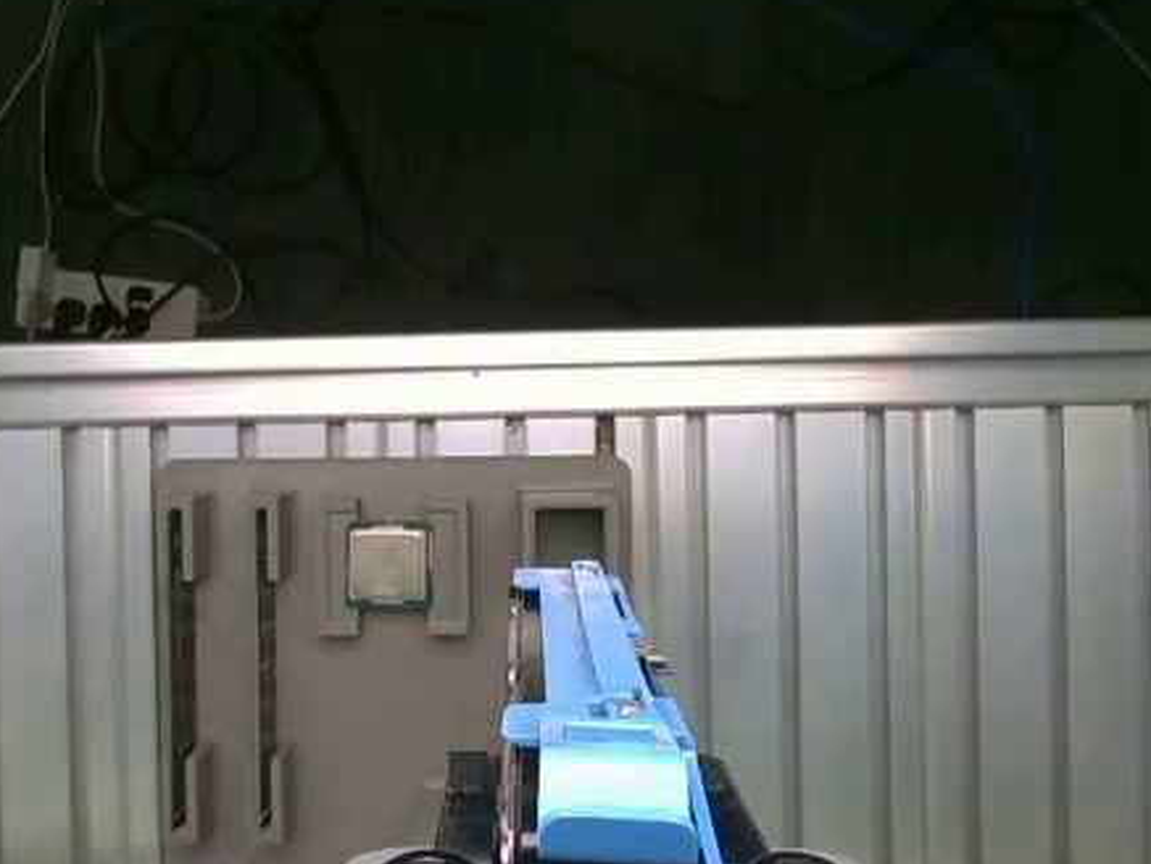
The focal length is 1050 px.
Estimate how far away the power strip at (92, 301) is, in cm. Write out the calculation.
True size ≈ 22.8 cm
Opposite edges: (16, 286), (199, 323)
Size in the image = √((199 − 16)² + (323 − 286)²) = 187 px
Distance from the camera = focal length × true size / size in the image = 1050 × 22.8 / 187 = 128.0 cm
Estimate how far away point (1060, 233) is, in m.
1.29
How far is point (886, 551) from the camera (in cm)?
45.9
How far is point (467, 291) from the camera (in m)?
1.29
